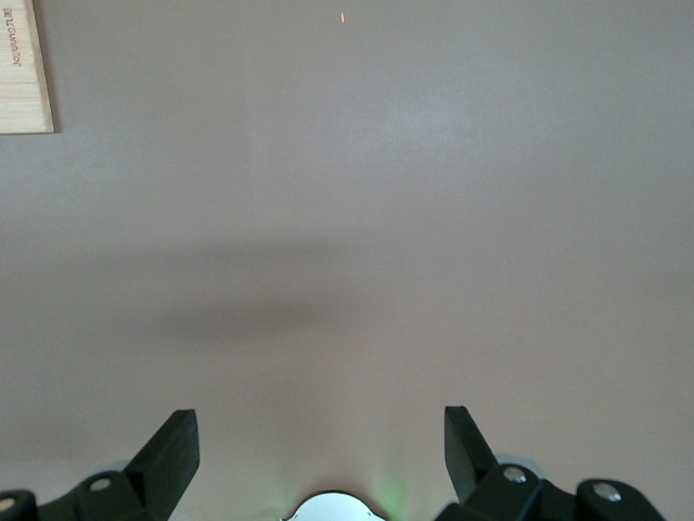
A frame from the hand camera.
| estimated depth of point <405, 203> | 61.1 cm |
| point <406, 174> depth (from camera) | 60.3 cm |
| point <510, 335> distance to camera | 65.3 cm |
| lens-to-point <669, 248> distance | 62.3 cm |
